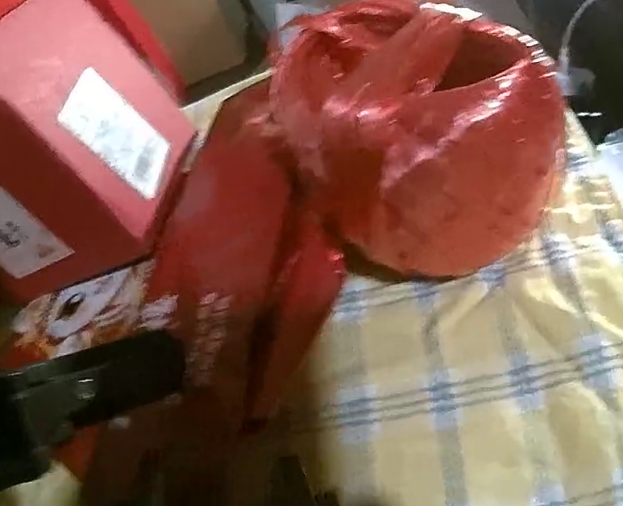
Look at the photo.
- point (323, 217) depth: 7 inches
- camera-nearest of the box at (36, 158) and the yellow checked cloth at (512, 432): The yellow checked cloth
- range to point (521, 391): 6 inches
- point (121, 303) or point (233, 425) in front: Point (233, 425)
- the box at (36, 158) distance from the yellow checked cloth at (512, 432): 8 inches
- point (85, 238)-point (332, 412) closer to camera: Point (332, 412)
- point (10, 354) observed depth: 9 inches
- point (10, 354) to point (233, 425) straight line: 6 inches
